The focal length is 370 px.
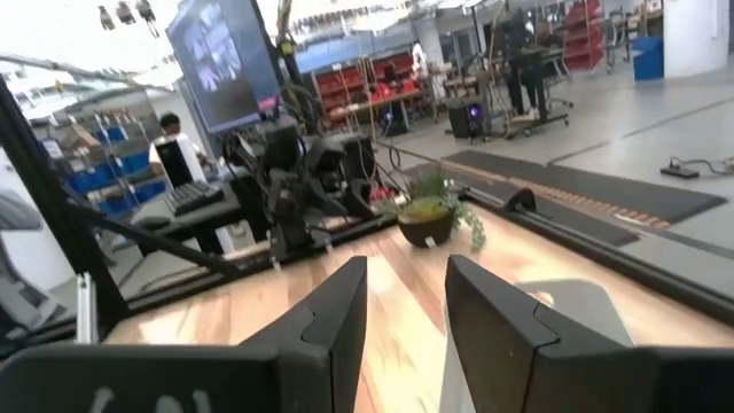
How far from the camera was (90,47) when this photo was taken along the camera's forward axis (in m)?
4.46

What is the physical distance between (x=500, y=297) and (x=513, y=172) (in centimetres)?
372.2

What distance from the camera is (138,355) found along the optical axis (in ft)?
0.11

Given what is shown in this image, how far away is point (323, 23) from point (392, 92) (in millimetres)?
1305

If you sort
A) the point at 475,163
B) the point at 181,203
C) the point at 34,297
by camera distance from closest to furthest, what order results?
the point at 181,203 < the point at 34,297 < the point at 475,163

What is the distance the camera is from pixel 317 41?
16.517 ft

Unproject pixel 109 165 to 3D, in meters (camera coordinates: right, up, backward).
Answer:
(-3.481, 0.559, -4.874)

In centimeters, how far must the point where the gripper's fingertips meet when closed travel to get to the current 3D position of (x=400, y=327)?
37.7

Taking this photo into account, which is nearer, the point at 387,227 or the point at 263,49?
the point at 387,227

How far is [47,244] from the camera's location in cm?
355.3

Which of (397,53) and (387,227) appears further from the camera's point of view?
(397,53)

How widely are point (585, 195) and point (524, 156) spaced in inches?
50.70

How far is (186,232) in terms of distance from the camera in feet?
3.36

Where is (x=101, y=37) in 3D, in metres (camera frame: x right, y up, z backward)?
(-3.322, 2.094, -4.504)

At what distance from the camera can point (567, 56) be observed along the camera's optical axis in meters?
5.39

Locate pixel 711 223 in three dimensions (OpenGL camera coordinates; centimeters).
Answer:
(182.9, -8.2, -198.0)

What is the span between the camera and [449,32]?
17.055 ft

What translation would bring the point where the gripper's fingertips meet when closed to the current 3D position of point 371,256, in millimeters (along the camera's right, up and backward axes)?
(-12, -69, -564)

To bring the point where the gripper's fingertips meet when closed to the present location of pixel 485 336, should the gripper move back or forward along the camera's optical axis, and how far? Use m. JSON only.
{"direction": "back", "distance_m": 0.030}

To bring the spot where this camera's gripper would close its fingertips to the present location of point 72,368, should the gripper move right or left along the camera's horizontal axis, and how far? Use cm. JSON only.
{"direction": "left", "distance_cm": 3.8}

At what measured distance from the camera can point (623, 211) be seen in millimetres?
2333

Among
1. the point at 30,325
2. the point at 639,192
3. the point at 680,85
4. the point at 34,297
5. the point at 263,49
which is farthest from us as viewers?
the point at 680,85

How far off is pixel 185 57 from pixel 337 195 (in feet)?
3.55

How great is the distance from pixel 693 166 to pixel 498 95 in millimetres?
2799

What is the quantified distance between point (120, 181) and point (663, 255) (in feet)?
19.20

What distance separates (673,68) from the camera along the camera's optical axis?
5.03m
